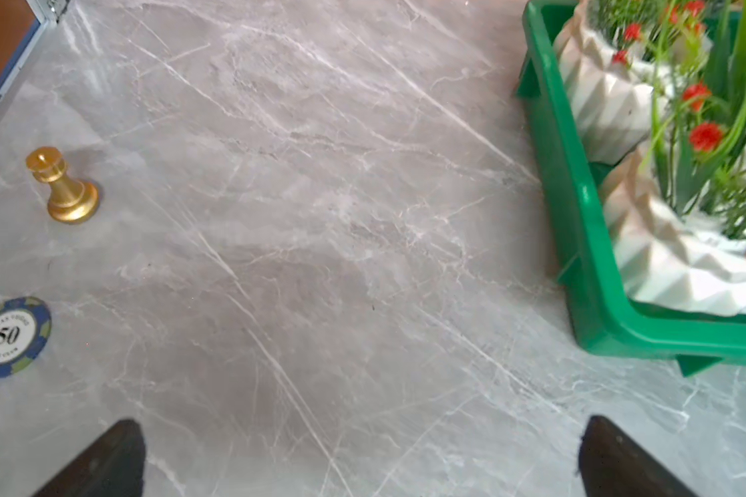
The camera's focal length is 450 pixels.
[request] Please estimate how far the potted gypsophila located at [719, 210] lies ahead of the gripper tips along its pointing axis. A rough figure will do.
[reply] Approx. 0.10 m
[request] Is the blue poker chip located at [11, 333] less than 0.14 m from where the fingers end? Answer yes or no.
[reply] No
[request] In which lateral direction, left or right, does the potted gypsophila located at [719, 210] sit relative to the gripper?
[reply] Right
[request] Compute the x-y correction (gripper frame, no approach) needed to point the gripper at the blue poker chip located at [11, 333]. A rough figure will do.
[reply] 0.19 m to the left, then 0.09 m down
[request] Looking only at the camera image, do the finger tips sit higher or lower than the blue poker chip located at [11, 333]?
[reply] Lower
